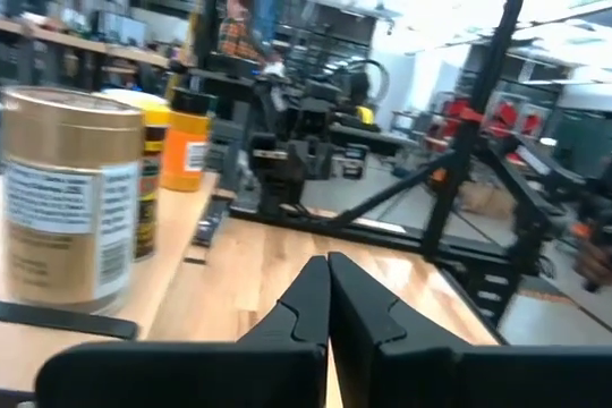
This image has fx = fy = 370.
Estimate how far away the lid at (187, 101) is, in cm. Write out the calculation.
True span ≈ 4.1 cm
Opposite edges: (172, 98), (210, 107)
Apparent span = √((210 - 172)² + (107 - 98)²) = 39 px
Distance = focal length × true span / apparent span = 370 × 4.1 / 39 = 38.9 cm
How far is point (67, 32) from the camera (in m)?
2.31
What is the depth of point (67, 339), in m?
0.18
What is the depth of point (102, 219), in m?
0.18
